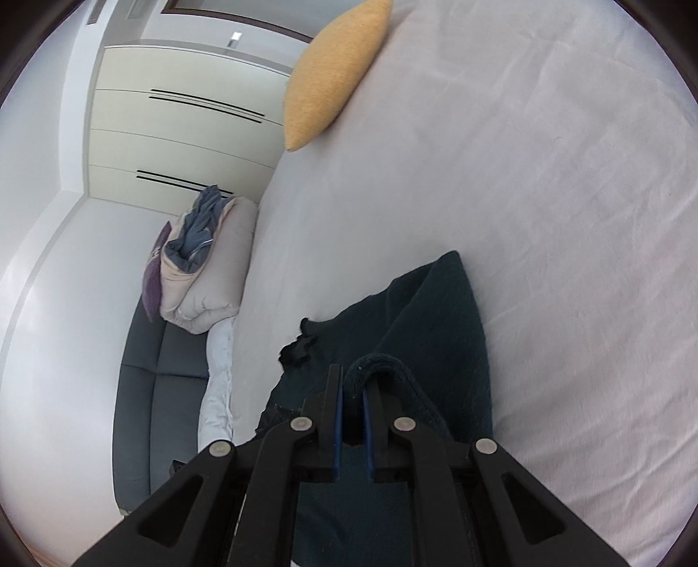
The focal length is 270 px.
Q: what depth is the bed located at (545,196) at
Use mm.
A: Close to 109 mm.
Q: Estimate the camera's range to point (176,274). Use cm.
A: 101.2 cm.
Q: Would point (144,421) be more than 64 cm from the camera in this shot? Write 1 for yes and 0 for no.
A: 1
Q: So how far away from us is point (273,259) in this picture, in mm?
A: Estimated at 712 mm.
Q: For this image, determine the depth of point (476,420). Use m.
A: It's 0.114 m away.
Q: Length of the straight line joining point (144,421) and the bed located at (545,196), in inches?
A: 68.7 in
